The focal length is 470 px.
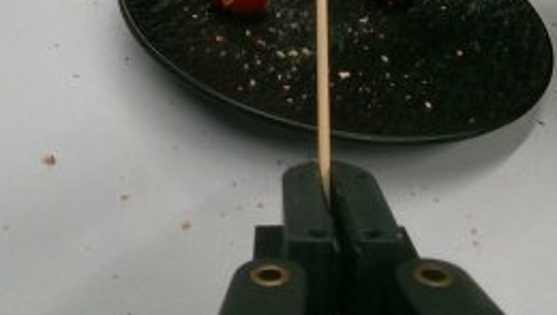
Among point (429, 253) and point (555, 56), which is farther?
point (555, 56)

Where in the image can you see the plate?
(465,80)

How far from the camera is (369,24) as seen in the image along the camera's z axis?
0.786ft

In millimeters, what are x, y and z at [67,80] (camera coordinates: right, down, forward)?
(-89, -32, 196)

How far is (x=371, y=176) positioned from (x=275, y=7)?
16.2 centimetres

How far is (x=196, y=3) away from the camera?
0.225 meters

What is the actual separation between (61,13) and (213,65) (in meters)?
0.094

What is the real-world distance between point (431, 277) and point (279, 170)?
0.359ft

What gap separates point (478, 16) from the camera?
248mm

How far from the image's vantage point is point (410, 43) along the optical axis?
0.232 m

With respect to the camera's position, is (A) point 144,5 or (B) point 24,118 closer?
(B) point 24,118

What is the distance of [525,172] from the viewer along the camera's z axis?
0.195 metres

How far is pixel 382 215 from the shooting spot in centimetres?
8.3

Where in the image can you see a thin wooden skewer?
(322, 48)

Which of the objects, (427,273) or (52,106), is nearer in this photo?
(427,273)

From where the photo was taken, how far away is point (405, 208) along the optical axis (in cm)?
17.2

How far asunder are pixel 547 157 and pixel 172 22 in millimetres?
173

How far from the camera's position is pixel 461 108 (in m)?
0.188

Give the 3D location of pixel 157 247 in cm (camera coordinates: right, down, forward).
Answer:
(-3.9, 2.9, 14.9)
